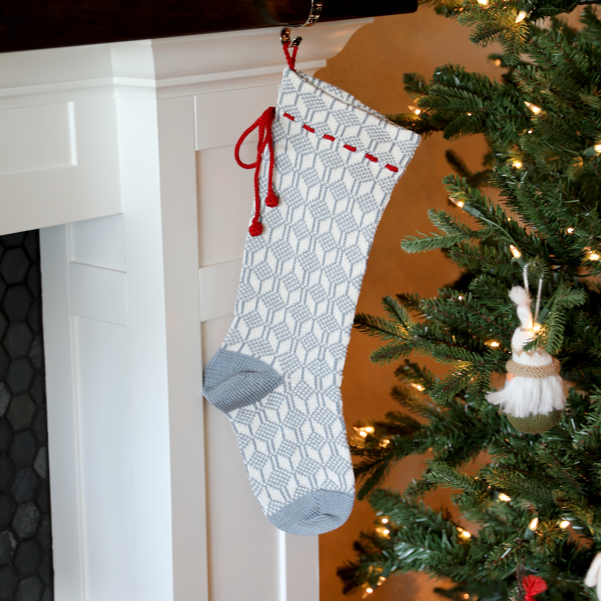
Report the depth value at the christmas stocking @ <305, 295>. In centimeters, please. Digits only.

129.6

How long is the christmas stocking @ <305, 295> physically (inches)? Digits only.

20.9

